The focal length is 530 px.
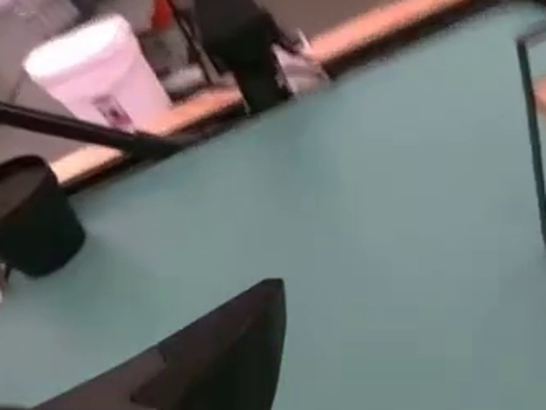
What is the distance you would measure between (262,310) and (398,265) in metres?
0.357

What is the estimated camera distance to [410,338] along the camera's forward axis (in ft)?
1.237

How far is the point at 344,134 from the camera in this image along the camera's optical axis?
0.596 meters

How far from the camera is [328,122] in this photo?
0.628 m

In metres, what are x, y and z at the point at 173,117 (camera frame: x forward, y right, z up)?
(0.792, -0.136, 0.123)

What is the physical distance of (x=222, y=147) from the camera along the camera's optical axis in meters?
0.690

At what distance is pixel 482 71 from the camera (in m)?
0.569

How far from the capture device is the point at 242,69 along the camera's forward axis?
0.669m

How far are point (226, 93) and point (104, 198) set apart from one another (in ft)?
0.720

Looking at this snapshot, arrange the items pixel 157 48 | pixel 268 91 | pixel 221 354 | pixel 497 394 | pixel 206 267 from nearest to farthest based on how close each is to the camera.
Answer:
pixel 221 354 < pixel 497 394 < pixel 206 267 < pixel 268 91 < pixel 157 48

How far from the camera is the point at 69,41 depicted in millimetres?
2380

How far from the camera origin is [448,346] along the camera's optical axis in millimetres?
359

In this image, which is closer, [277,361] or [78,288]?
[277,361]

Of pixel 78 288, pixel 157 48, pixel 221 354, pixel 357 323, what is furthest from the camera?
pixel 157 48

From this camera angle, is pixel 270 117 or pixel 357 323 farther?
pixel 270 117

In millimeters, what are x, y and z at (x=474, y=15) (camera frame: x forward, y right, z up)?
(672, 267, 252)

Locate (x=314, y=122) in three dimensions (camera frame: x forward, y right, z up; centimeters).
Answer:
(64.0, 5.2, 9.8)

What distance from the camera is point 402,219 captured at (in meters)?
0.464

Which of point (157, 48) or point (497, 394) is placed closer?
point (497, 394)

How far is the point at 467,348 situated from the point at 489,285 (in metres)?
0.054

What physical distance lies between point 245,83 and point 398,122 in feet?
0.695

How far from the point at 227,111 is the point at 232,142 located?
0.068 metres
